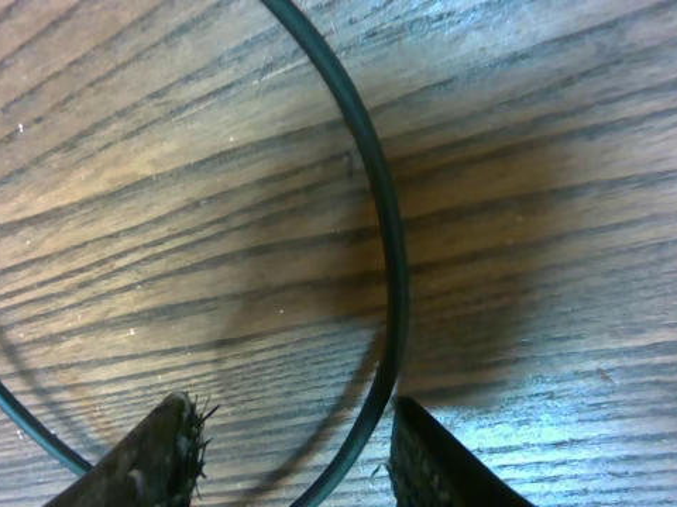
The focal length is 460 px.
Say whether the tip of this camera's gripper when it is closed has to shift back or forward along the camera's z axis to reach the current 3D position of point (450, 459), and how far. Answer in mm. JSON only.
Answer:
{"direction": "back", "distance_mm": 26}

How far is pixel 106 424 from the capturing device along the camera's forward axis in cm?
12.4

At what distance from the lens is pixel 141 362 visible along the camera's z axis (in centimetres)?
11.6

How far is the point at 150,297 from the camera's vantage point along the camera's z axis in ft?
0.361

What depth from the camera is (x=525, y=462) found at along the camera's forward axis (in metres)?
0.104

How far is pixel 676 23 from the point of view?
0.257 ft

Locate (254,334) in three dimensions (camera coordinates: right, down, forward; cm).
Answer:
(-2.0, 1.9, 10.7)

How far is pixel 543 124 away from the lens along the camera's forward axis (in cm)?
8.5

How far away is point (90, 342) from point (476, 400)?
97mm

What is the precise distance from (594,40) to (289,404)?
0.097 metres

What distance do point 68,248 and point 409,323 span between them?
3.37 inches

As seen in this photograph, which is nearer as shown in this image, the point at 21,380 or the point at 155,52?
the point at 155,52

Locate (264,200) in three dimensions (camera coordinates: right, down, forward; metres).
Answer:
(-0.016, -0.011, 0.098)

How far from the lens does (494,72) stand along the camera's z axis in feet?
0.277

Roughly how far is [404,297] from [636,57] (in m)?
0.059

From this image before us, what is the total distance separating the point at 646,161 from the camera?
3.32 inches

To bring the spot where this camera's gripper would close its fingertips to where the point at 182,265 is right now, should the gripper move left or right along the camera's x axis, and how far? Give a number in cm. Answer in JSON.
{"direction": "left", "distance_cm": 2.9}

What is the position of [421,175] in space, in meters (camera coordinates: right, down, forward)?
(0.016, -0.015, 0.091)

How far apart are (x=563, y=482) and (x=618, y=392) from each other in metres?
0.025

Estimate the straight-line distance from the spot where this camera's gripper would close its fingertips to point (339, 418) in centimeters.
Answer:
1.8

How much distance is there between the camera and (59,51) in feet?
0.319

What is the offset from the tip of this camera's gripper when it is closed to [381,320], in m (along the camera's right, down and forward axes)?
(0.017, -0.020, 0.006)

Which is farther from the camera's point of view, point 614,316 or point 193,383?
point 193,383

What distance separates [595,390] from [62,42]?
13.6cm
